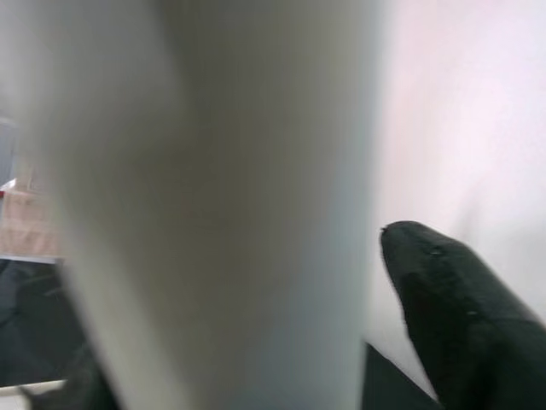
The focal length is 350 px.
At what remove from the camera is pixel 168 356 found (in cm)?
12.1

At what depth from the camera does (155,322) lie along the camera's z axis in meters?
0.128

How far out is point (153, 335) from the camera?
0.381ft
